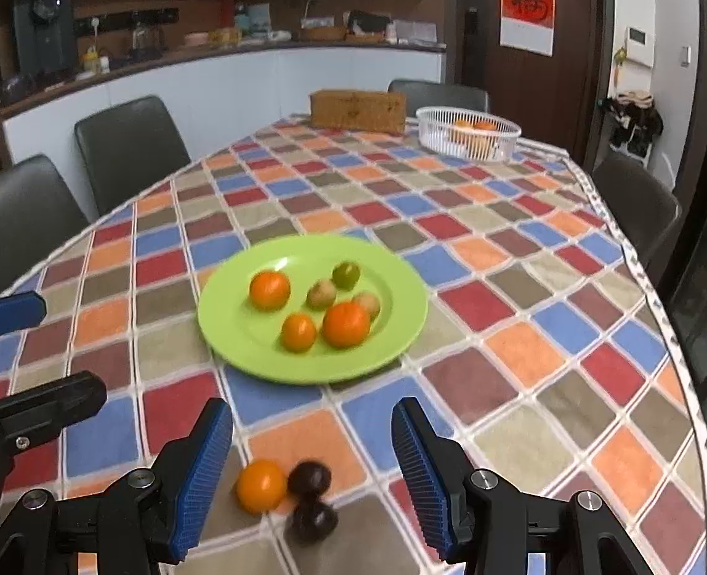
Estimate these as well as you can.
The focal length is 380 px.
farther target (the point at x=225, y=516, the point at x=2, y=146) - The point at x=2, y=146
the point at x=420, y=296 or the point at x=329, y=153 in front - The point at x=420, y=296
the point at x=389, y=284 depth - 387 mm
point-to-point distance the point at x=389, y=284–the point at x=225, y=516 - 265 mm
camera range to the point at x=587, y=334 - 356 mm
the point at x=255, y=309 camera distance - 361 mm
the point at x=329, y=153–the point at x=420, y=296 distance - 528 mm
